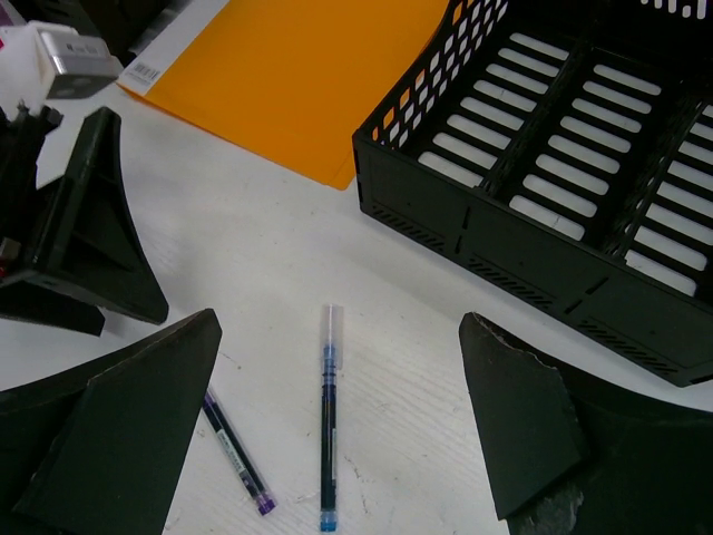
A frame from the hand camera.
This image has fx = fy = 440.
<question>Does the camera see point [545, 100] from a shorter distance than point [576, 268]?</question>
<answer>no</answer>
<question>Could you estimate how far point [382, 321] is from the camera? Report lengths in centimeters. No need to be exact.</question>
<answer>31</answer>
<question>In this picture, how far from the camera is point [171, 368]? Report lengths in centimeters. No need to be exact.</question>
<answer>11</answer>
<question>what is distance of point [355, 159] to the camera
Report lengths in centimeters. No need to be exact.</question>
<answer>29</answer>
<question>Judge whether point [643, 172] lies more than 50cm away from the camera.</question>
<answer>no</answer>
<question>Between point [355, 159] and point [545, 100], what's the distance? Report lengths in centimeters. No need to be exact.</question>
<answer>15</answer>
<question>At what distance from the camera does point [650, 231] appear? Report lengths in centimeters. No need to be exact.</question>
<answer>32</answer>
